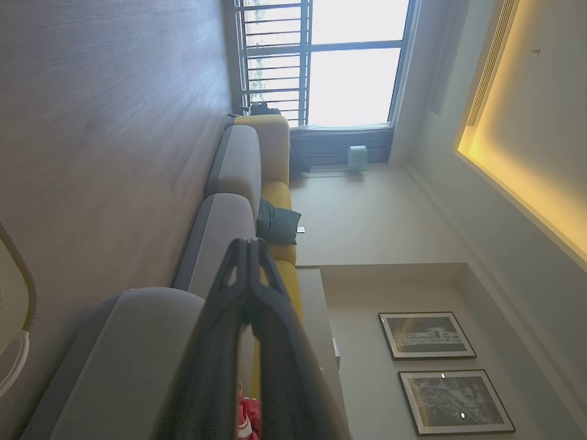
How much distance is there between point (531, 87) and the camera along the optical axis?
270.5cm

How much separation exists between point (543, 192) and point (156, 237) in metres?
2.93

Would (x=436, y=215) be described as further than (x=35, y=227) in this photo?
Yes

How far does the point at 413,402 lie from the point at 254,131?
2.40 meters

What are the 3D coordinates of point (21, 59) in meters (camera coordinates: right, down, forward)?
(-0.535, -0.319, 0.504)

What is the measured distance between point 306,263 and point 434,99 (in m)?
2.54

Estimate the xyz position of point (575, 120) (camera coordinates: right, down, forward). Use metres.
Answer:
(2.074, -0.740, 2.346)

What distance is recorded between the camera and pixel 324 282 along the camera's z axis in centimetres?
273.2

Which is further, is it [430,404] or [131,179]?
[430,404]

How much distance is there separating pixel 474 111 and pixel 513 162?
2.238 ft

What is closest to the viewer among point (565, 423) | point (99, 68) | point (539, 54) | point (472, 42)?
point (99, 68)

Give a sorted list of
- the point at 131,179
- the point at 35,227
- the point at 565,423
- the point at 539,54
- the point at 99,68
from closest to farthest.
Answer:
the point at 35,227
the point at 99,68
the point at 131,179
the point at 565,423
the point at 539,54

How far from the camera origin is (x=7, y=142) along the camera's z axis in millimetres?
479

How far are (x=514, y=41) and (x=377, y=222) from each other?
2.08 meters

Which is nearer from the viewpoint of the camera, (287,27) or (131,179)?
(131,179)

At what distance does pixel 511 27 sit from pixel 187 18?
9.725 feet

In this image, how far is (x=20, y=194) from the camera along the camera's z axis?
512 millimetres

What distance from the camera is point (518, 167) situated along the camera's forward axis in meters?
2.81

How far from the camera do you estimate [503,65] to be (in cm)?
298.1

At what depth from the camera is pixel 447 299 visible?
2.78 m

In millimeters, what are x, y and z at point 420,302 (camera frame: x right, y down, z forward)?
(1086, 710, 2738)

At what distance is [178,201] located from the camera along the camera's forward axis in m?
1.46

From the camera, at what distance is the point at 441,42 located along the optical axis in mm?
3349
